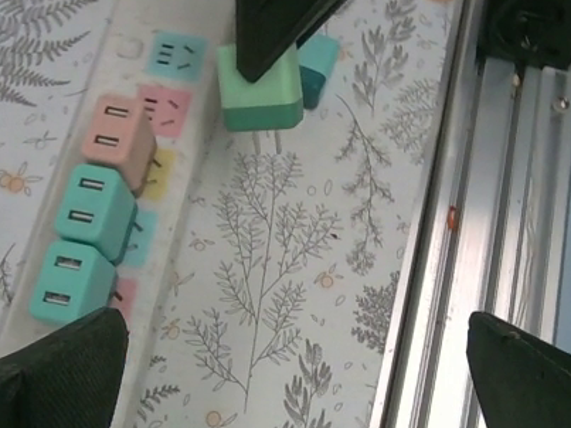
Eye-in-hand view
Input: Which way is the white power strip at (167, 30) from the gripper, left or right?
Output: Left
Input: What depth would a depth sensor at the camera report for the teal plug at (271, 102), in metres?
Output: Approx. 0.294 m
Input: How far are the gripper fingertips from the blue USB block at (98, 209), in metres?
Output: Approx. 0.164 m
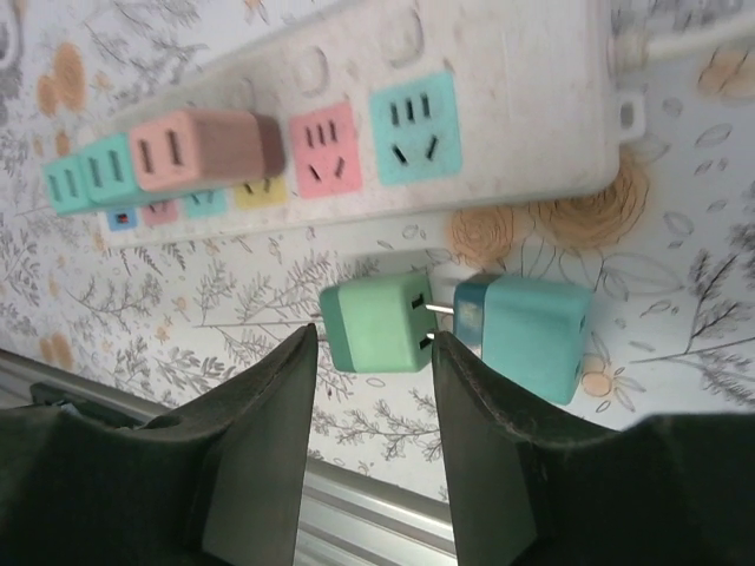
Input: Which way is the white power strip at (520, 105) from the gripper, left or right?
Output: Right
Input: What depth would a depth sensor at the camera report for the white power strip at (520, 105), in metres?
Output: Approx. 0.141 m
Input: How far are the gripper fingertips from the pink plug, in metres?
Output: Approx. 0.094 m
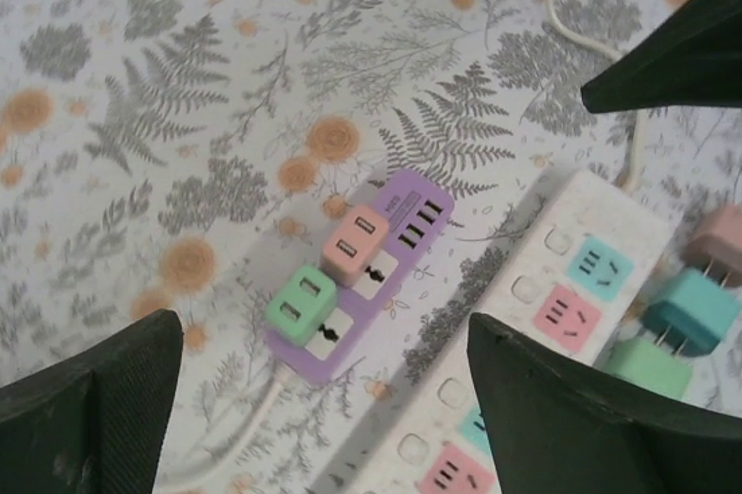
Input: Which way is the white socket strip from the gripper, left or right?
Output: Right
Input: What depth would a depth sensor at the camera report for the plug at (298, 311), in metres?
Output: Approx. 0.297 m
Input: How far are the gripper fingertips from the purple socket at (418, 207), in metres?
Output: Approx. 0.229 m
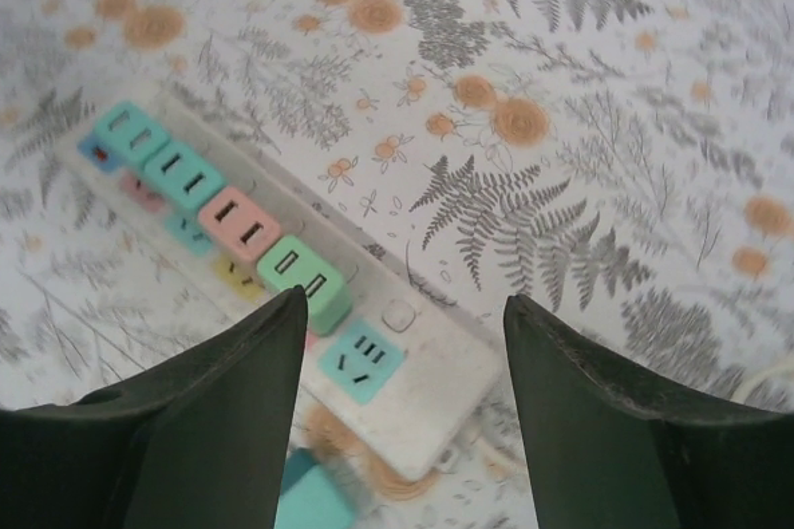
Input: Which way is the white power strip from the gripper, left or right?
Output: Right
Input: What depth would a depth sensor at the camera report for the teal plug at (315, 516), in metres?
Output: Approx. 0.250 m
